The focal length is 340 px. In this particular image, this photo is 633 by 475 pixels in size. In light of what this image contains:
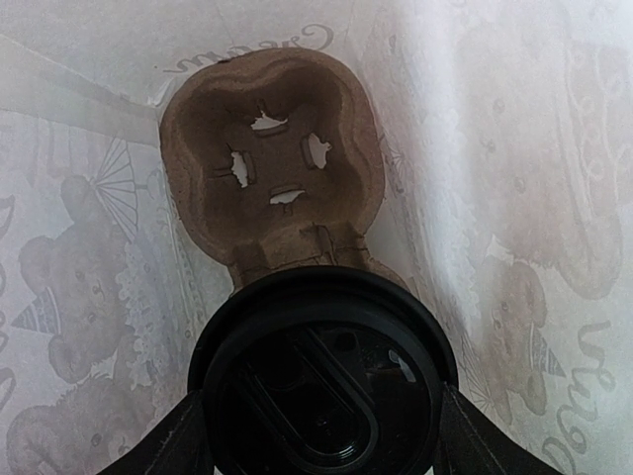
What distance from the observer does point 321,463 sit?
8.2 cm

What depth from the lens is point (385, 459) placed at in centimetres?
8.1

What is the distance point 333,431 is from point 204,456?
0.135ft

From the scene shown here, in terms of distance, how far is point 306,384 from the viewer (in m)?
0.082

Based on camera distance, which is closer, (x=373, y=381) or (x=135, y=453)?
(x=135, y=453)

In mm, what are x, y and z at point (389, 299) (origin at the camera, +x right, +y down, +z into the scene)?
(19, 17, 88)

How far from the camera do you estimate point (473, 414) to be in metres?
0.073

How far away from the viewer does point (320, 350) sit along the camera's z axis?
0.082 m

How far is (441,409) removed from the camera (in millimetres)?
81

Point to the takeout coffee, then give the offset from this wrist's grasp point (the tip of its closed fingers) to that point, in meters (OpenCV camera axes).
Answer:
(321,387), offset (0.000, -0.013, -0.012)

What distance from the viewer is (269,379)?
82 millimetres

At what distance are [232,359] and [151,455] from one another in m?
0.032

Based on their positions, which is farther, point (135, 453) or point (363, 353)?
point (363, 353)

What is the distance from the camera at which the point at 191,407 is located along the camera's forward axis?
0.081 metres

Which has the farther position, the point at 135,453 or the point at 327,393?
the point at 327,393

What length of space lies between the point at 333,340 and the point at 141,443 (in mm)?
54

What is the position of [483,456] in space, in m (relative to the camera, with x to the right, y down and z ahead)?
(0.038, 0.052, 0.060)

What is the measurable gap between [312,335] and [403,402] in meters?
0.031

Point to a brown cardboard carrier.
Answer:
[272,178]
